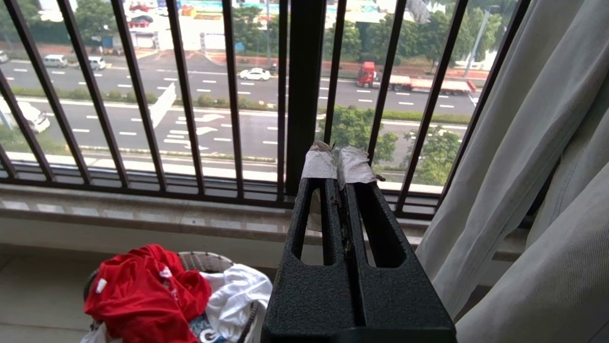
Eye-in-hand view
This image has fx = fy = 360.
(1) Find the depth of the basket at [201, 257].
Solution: 0.966 metres
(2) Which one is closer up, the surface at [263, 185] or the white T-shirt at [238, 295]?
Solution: the white T-shirt at [238, 295]
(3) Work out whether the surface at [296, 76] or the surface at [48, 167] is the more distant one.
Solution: the surface at [48, 167]
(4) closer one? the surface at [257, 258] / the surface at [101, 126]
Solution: the surface at [101, 126]
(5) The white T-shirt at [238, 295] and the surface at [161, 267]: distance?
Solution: 0.208 metres
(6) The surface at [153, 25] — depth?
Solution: 0.841 metres
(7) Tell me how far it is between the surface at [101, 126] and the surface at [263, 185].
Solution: 0.506 metres
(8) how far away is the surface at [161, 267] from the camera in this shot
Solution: 0.882 metres
